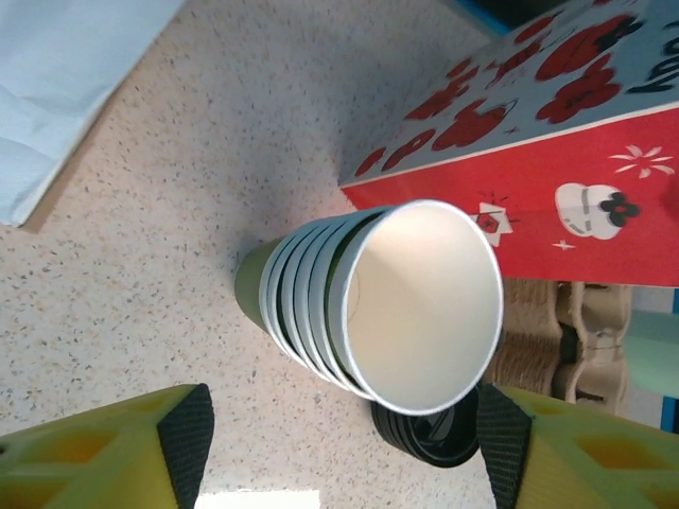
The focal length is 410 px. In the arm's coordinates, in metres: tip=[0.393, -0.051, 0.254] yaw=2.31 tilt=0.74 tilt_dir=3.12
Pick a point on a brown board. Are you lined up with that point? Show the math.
Brown board: at (532, 337)
Where the gripper would land if lowered vertically: (169, 311)
Gap right in the picture ≈ 0.313 m
Gap up in the picture ≈ -0.034 m
Picture right, in the arm's axes = (cos(yaw), sin(yaw)) = (cos(2.31), sin(2.31)) = (-0.674, 0.739)
Picture up, in the arm's axes = (-sin(yaw), cos(yaw)) = (-0.739, -0.674)
Move = gap right · picture right + gap up · picture up = 0.313 · (-0.674, 0.739) + (-0.034) · (-0.739, -0.674) = (-0.186, 0.254) m
New position = tip + move = (0.393, -0.051) + (-0.186, 0.254) = (0.207, 0.203) m
Distance to move = √((-0.186)² + 0.254²) = 0.315 m
Lined up (within 0.02 m)? 0.315 ≥ 0.02, so no
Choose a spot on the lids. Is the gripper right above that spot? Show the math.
Lids: at (430, 435)
Where the gripper would land if lowered vertically: (169, 311)
Gap right in the picture ≈ 0.210 m
Gap up in the picture ≈ -0.116 m
Picture right, in the arm's axes = (cos(yaw), sin(yaw)) = (cos(2.31), sin(2.31)) = (-0.674, 0.739)
Picture up, in the arm's axes = (-sin(yaw), cos(yaw)) = (-0.739, -0.674)
Move = gap right · picture right + gap up · picture up = 0.210 · (-0.674, 0.739) + (-0.116) · (-0.739, -0.674) = (-0.056, 0.233) m
New position = tip + move = (0.393, -0.051) + (-0.056, 0.233) = (0.337, 0.182) m
Distance to move = √((-0.056)² + 0.233²) = 0.240 m
Lined up (within 0.02 m)? 0.240 ≥ 0.02, so no
